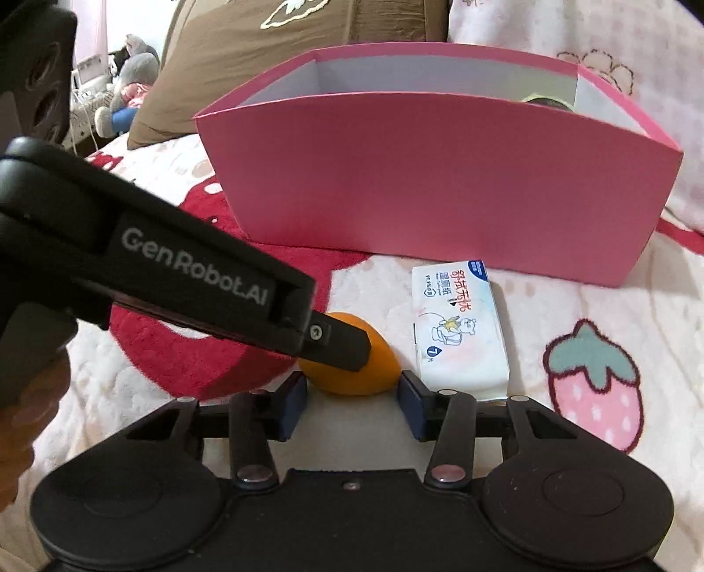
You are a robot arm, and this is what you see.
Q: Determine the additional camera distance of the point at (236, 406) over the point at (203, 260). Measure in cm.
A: roughly 2.5 centimetres
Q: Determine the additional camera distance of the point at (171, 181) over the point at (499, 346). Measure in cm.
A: roughly 22.0 centimetres
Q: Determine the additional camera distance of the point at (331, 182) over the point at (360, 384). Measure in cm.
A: roughly 3.6 centimetres
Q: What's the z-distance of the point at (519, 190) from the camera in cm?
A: roughly 14.4 centimetres
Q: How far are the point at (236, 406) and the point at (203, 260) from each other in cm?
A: roughly 4.5 centimetres
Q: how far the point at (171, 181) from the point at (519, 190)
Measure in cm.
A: roughly 39.8 centimetres
